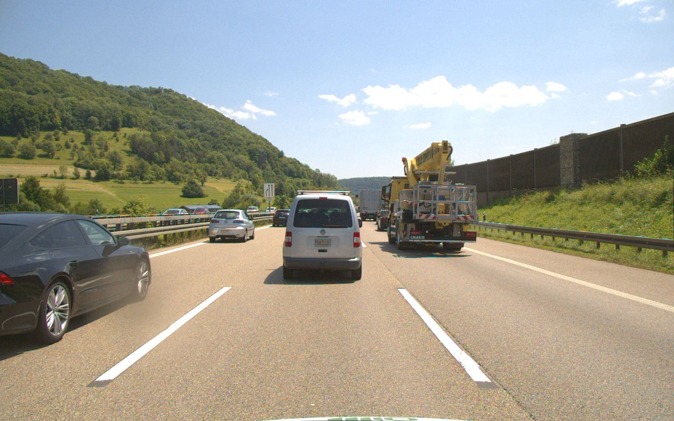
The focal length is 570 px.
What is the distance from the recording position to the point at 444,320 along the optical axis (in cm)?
775

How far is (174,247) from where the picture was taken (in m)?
21.6

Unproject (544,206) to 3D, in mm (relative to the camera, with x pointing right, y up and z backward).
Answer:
(12774, 10, -35790)

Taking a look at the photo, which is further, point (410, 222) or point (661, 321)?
point (410, 222)

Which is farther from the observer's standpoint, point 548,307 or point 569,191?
point 569,191

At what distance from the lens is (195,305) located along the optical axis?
885 cm

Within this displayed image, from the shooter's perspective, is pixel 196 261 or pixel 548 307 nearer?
pixel 548 307

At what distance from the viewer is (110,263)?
7741 millimetres

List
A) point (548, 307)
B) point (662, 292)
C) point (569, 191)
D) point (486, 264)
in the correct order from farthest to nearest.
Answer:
point (569, 191) → point (486, 264) → point (662, 292) → point (548, 307)

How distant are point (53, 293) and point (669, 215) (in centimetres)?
2180

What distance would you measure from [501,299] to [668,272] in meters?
6.83

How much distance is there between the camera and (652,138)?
91.6ft

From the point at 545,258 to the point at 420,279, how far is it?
24.1 feet

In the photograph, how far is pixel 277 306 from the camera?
28.8 feet

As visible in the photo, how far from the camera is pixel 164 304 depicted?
352 inches

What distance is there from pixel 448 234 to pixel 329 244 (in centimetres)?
953

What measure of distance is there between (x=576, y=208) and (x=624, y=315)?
79.0 ft

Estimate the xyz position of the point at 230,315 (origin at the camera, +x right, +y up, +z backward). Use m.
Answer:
(-1.62, -1.49, -8.18)

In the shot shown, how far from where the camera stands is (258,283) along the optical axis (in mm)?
11563

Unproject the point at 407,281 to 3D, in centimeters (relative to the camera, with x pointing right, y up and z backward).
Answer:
(135, -147, -1176)

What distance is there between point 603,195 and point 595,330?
78.5 ft

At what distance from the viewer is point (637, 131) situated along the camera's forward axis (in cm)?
2922

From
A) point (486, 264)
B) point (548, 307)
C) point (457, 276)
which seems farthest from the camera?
point (486, 264)
